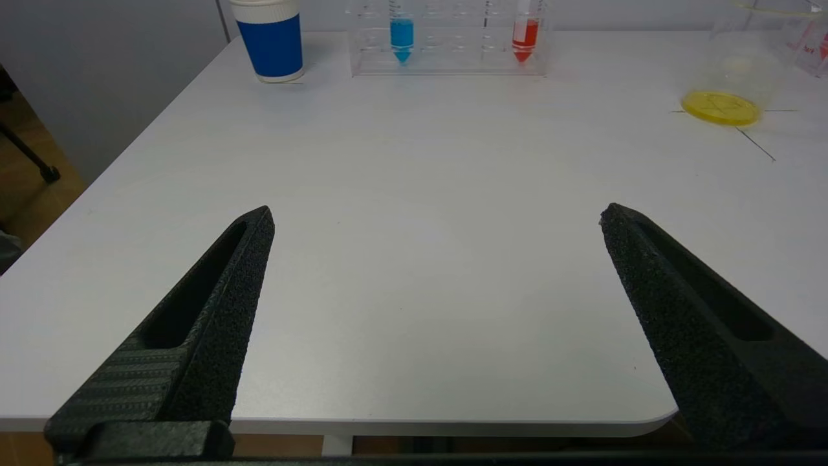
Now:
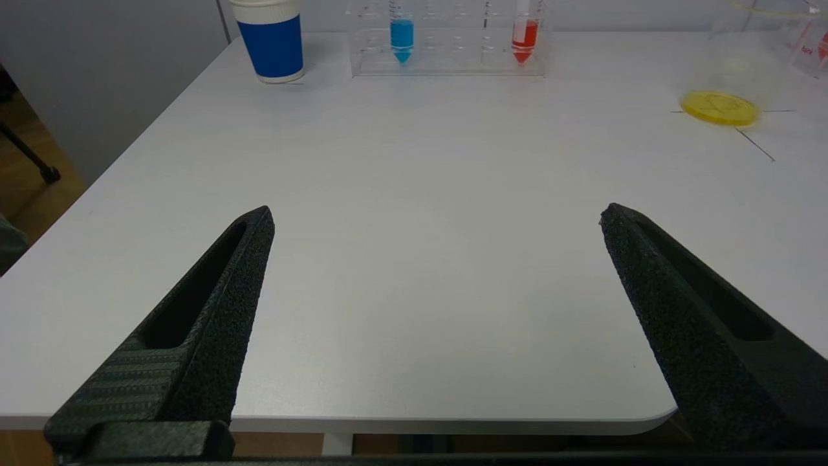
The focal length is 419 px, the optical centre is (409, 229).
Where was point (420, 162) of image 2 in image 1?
[420, 162]
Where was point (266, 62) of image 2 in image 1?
[265, 61]
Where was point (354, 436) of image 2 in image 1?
[354, 438]
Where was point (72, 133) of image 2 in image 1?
[71, 133]
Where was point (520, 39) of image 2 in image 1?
[520, 38]
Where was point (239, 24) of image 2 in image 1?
[238, 24]
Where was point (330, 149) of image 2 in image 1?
[330, 149]
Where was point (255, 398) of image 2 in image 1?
[254, 400]
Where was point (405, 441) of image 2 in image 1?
[405, 443]
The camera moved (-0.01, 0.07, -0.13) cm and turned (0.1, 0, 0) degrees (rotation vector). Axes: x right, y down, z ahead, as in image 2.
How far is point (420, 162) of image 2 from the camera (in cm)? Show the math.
In image 1: (420, 162)
Lens distortion: small
Corrected for the turn = (420, 162) rotated by (-0.1, 0, 0) degrees = (420, 163)
Shift in y = 163 - 162 = 1 px, too small to triangulate
Estimated depth ~ 38.0 cm
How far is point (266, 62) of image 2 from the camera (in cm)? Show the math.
In image 1: (265, 61)
Lens distortion: small
Corrected for the turn = (265, 61) rotated by (-0.1, 0, 0) degrees = (265, 62)
Shift in x = 265 - 266 = -1 px, too small to triangulate
Estimated depth ~ 49.7 cm
